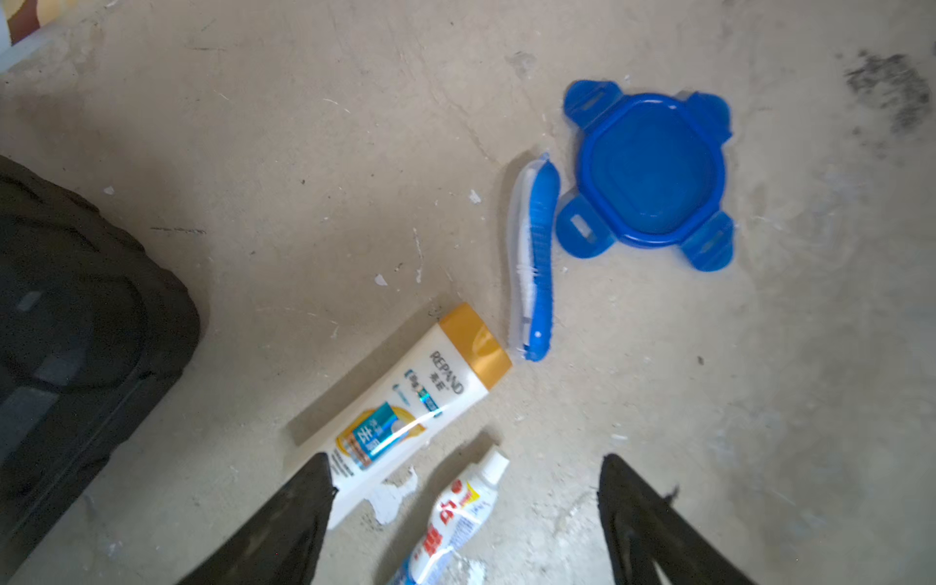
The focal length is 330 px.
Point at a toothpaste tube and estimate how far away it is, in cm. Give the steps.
Position in the image: (455, 521)
Edge pixels: (435, 503), (474, 534)
Apparent size = √((474 − 435)² + (534 − 503)²) = 50 px
Real size ≈ 2.6 cm
Distance = focal length × real size ÷ apparent size = 330 × 2.6 ÷ 50 = 17.2 cm
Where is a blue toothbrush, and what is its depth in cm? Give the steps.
Position in the image: (536, 258)
Edge pixels: (525, 359), (535, 159)
Apparent size = √((535 − 525)² + (359 − 159)²) = 200 px
Real size ≈ 10.4 cm
Distance = focal length × real size ÷ apparent size = 330 × 10.4 ÷ 200 = 17.2 cm
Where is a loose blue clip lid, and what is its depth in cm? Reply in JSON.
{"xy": [651, 166], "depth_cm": 19.3}
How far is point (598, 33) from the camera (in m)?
0.207
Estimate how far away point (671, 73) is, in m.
0.206
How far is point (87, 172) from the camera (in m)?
0.190
